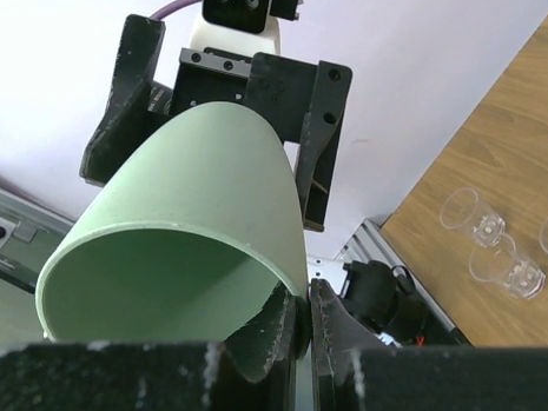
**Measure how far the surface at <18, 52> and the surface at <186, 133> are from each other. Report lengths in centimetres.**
74.2 cm.

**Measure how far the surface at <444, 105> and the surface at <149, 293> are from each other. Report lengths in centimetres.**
83.1 cm.

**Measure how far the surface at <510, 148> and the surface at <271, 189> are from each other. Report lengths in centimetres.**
66.4 cm.

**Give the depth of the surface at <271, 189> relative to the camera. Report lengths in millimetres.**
139 mm.

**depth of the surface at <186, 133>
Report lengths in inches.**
6.0 in.

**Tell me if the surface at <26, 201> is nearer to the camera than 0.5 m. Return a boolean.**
False

